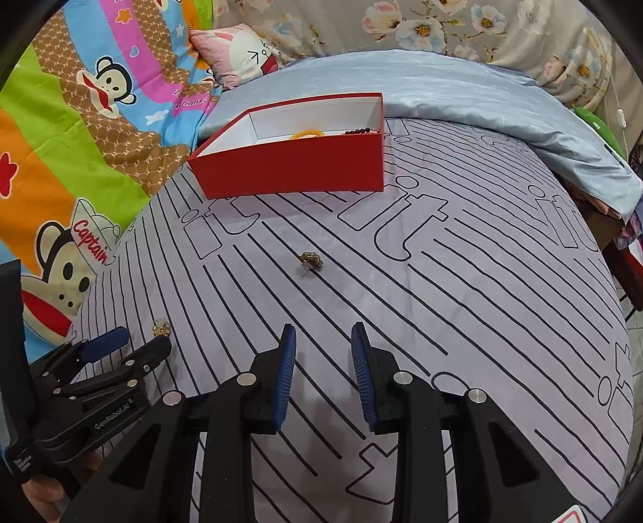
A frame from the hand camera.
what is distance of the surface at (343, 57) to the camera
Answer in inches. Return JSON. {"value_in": 30.0}
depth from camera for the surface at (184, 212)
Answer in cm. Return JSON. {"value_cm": 29.1}
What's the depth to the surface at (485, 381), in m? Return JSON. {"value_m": 0.123}
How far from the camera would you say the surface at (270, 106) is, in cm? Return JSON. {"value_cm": 34.0}
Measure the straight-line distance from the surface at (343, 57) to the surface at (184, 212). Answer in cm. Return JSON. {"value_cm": 98.3}
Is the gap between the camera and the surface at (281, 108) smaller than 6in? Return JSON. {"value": false}
